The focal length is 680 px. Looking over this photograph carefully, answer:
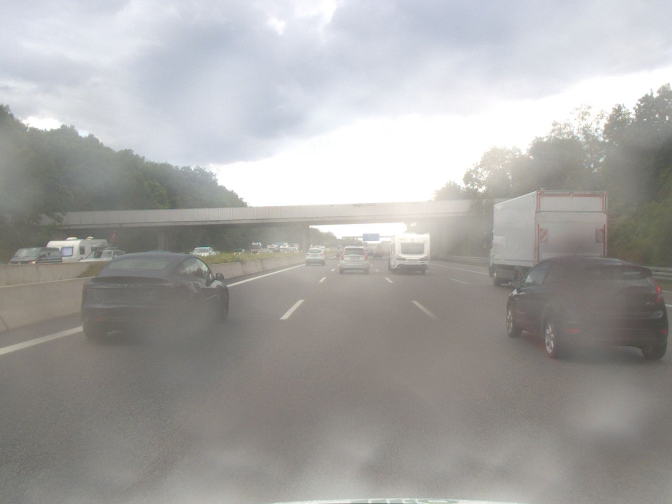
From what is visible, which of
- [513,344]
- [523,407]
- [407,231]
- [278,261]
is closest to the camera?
[523,407]

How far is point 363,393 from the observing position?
7226mm

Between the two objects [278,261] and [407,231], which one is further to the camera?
[278,261]

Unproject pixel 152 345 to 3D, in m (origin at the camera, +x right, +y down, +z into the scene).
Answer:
(-2.55, 1.23, 9.59)

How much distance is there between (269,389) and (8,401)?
256 cm

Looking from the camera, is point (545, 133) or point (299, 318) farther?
point (545, 133)

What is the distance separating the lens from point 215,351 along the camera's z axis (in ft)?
33.7

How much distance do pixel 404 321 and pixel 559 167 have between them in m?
10.7

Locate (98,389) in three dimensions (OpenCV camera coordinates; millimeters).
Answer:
(-2554, 1409, 7457)

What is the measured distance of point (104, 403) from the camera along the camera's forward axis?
682 cm

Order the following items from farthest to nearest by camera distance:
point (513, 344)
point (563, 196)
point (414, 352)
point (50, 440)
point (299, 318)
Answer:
point (563, 196)
point (299, 318)
point (513, 344)
point (414, 352)
point (50, 440)

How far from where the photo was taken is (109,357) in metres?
9.30

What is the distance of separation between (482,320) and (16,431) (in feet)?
34.6

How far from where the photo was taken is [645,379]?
26.1 ft

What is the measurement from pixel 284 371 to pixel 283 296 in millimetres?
13428

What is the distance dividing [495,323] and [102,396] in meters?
9.04

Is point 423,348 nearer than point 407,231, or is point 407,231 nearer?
point 423,348

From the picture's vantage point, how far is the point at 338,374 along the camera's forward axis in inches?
326

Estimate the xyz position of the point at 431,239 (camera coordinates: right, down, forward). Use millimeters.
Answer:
(6054, -734, 42589)

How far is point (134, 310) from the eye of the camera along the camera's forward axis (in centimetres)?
934

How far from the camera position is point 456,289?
26312 millimetres

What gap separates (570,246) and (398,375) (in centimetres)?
1581

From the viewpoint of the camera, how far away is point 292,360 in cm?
931
